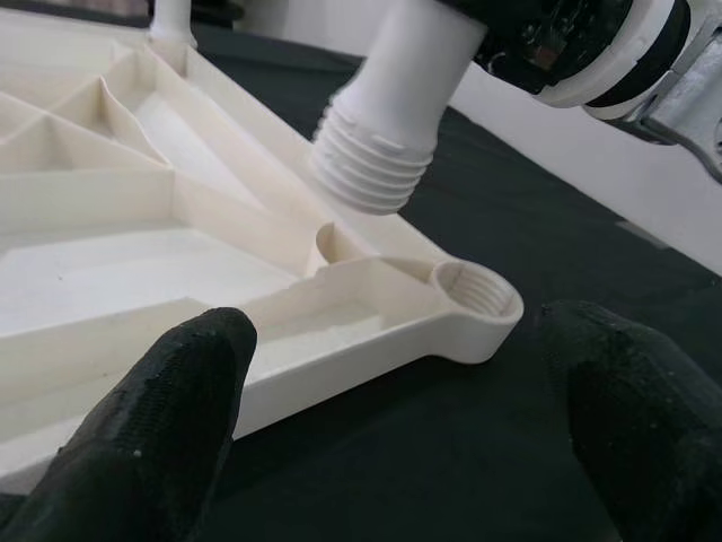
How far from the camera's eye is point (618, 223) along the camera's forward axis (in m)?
0.595

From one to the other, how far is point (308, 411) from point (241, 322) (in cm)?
13.6

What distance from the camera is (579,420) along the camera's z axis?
0.082m

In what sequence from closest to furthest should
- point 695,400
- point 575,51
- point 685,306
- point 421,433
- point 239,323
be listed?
point 695,400
point 239,323
point 575,51
point 421,433
point 685,306

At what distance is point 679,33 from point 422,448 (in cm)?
20.1

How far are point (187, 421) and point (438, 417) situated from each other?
18.6 cm

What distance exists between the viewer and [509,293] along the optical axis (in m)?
0.260

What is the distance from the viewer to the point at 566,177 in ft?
2.098

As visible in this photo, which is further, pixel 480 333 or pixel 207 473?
pixel 480 333

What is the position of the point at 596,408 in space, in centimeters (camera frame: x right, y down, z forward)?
(3.9, 2.2, 7.7)

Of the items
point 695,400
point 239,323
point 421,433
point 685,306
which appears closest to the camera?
point 695,400

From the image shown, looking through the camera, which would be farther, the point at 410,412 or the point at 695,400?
the point at 410,412

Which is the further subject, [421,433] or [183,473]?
[421,433]

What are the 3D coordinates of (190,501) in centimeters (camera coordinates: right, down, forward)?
(-2.6, 3.3, 6.7)

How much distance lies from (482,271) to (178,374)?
8.61 inches

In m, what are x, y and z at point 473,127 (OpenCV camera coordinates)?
(0.180, -0.249, 0.768)

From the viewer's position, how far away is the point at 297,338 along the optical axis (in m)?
0.234

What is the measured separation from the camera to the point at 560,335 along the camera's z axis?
88mm

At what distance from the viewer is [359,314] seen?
259mm

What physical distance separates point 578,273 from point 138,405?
0.436m

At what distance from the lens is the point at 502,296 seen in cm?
26.3

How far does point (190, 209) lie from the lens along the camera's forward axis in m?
0.285

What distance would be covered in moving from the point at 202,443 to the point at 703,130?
0.217m
